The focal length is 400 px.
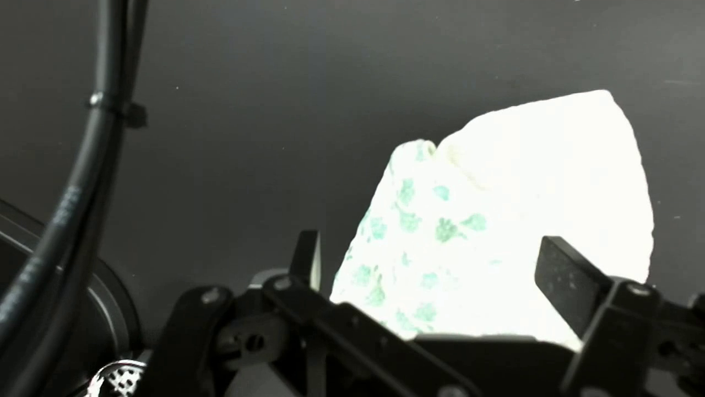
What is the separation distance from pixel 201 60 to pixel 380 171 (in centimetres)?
13.7

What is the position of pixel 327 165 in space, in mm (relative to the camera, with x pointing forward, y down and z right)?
(256, -22, -17)

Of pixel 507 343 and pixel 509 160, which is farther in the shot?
pixel 509 160

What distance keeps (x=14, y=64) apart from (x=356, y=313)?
34.4 cm

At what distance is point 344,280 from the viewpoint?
25.3 cm

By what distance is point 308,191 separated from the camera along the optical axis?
0.263 metres

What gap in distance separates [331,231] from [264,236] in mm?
48

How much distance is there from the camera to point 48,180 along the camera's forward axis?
311mm

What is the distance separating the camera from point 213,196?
28.0cm

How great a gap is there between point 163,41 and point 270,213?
13.3cm

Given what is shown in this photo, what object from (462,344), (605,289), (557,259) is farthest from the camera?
(557,259)

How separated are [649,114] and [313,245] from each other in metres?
0.191

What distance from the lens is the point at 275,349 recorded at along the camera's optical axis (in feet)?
0.375

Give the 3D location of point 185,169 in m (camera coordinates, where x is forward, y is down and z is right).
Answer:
(0.281, -0.022, -0.118)

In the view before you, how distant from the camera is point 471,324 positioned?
9.35 inches

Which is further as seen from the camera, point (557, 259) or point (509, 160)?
point (509, 160)

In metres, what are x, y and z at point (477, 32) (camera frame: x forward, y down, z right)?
(0.221, -0.092, 0.067)

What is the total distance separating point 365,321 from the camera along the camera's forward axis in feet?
0.300

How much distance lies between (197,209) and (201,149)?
4.3 cm

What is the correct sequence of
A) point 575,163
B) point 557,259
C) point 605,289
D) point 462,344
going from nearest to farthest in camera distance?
point 462,344 < point 605,289 < point 557,259 < point 575,163

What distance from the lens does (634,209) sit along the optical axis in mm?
209

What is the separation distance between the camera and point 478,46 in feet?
0.729

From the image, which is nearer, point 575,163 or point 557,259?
point 557,259
